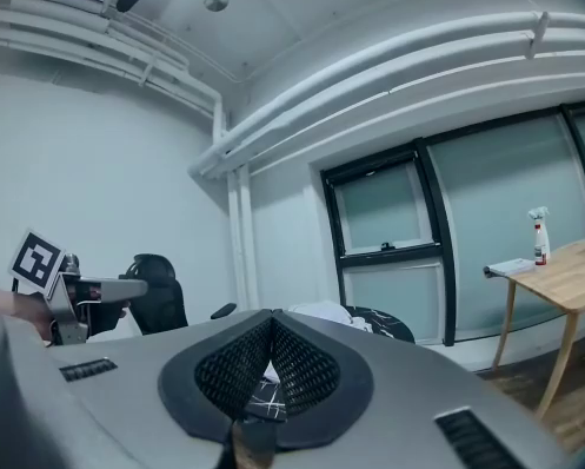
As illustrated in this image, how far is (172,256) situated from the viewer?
53.84 inches

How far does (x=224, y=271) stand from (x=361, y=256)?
4.516 ft

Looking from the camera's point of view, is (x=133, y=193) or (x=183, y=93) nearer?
(x=133, y=193)

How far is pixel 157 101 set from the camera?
4.161 ft

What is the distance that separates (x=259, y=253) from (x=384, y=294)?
121.2cm

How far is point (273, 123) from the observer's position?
121.0 centimetres

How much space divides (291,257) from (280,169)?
2.724ft

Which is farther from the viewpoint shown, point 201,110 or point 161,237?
point 201,110

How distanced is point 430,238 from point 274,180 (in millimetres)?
1454

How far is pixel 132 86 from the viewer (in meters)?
1.021

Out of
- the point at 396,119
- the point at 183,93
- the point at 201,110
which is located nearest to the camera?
the point at 396,119

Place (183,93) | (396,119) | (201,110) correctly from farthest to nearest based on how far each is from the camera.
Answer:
(201,110) → (183,93) → (396,119)

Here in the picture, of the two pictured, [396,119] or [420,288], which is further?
[420,288]

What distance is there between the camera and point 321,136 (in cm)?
138.4

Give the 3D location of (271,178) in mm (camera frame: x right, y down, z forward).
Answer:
(-204, -550, 1678)

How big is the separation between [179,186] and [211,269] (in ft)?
2.914

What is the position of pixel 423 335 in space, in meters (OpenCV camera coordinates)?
(1.129, 0.874, 1.268)

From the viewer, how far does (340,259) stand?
1606 mm

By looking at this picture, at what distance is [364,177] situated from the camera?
1517 millimetres

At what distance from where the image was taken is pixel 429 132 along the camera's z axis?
109.8 cm

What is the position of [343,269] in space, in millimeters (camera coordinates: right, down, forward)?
(468, 323, 1624)

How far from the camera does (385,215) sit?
4.778ft

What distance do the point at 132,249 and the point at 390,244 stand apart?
211.8 cm
